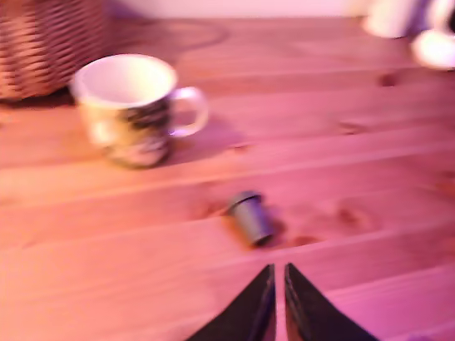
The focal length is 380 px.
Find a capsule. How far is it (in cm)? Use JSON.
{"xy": [250, 216], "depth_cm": 30.8}
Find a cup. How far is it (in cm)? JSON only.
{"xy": [131, 108], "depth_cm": 30.5}
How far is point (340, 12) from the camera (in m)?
0.665
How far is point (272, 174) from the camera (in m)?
0.383
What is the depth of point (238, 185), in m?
0.367
